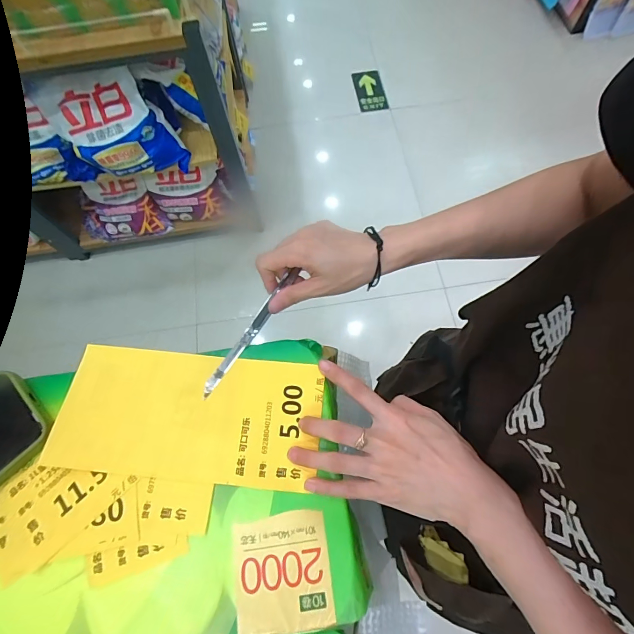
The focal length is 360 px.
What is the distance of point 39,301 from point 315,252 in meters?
1.600

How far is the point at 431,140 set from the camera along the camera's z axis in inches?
76.23

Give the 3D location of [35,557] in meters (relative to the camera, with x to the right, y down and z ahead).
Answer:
(-0.214, 0.183, 0.273)

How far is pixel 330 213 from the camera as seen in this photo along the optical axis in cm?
205.1

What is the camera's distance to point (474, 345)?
29.5 cm

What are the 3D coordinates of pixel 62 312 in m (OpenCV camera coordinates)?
(-1.049, -0.018, 1.484)

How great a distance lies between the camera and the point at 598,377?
0.163 m

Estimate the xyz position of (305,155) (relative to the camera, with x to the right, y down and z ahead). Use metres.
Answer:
(-0.061, -0.858, 1.916)

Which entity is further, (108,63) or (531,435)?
(108,63)

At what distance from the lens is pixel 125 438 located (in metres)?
0.301

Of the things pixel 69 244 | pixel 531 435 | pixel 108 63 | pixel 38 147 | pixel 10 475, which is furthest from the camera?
pixel 69 244

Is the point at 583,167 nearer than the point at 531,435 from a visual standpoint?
No

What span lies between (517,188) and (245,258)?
4.724 feet

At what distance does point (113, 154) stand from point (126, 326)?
2.417ft

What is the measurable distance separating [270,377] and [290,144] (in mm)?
1803

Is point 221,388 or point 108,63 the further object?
point 108,63

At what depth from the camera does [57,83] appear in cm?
99.7

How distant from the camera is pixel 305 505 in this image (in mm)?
288

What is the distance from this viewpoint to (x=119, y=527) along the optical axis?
28.0cm

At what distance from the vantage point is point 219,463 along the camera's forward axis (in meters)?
0.299

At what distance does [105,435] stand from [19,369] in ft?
4.609

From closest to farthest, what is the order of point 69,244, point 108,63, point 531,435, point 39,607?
1. point 531,435
2. point 39,607
3. point 108,63
4. point 69,244

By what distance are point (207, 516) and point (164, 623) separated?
7.2cm
